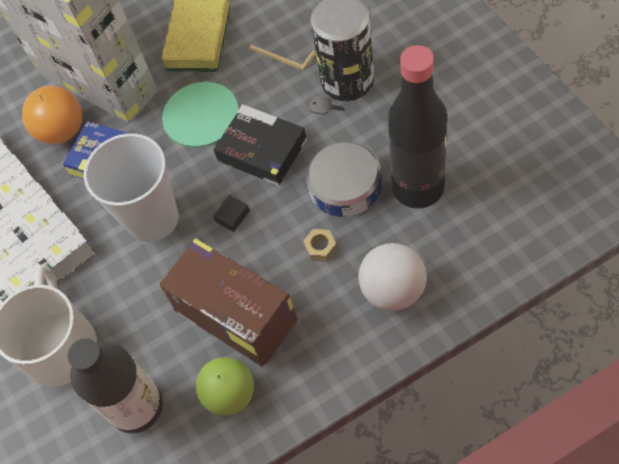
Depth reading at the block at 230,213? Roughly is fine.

About 1027 mm.

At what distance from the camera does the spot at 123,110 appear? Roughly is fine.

About 1099 mm.

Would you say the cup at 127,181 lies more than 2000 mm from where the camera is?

No.

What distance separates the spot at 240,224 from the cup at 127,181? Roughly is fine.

About 139 mm.

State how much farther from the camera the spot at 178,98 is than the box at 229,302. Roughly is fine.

About 217 mm.

